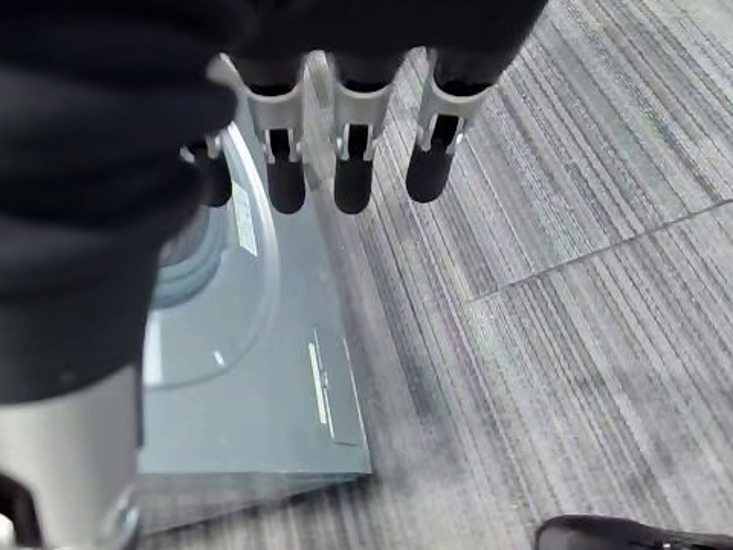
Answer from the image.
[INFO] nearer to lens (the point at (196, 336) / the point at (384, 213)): the point at (196, 336)
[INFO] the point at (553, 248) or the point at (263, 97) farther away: the point at (553, 248)
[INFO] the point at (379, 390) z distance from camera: 642 mm
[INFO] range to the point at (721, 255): 563 mm
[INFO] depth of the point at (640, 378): 537 mm
